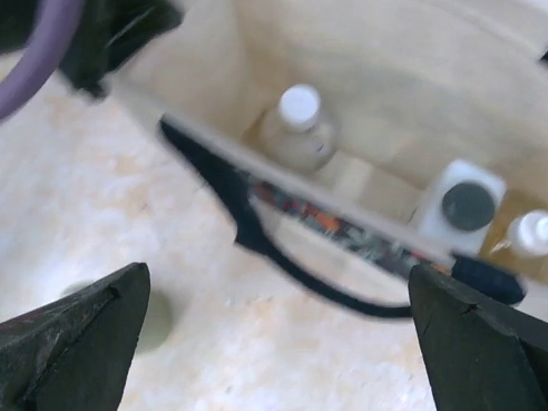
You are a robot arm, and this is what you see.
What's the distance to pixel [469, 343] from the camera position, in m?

roughly 0.099 meters

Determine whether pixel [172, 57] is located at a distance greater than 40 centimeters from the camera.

no

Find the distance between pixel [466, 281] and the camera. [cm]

roughly 21.6 centimeters

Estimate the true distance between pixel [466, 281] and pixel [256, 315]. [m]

roughly 0.288 meters

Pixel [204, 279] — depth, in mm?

roughly 482 millimeters

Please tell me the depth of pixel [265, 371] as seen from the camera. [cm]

roughly 45.3 centimeters

